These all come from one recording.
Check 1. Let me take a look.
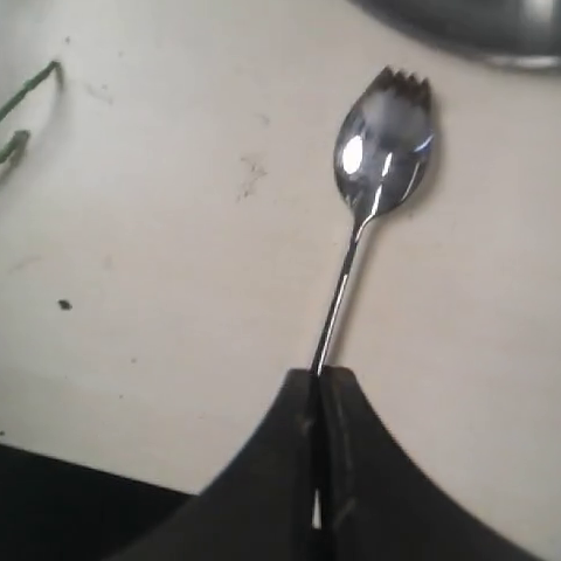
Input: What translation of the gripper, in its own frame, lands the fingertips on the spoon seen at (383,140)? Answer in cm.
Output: right: 2.7 cm / up: 3.4 cm / forward: 13.9 cm
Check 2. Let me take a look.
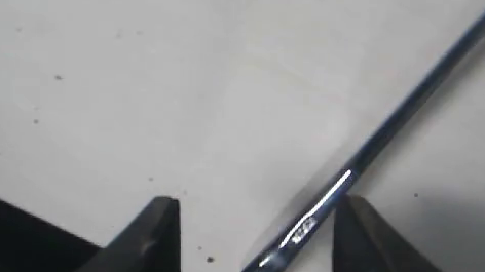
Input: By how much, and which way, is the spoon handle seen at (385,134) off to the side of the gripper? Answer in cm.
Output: right: 3.3 cm
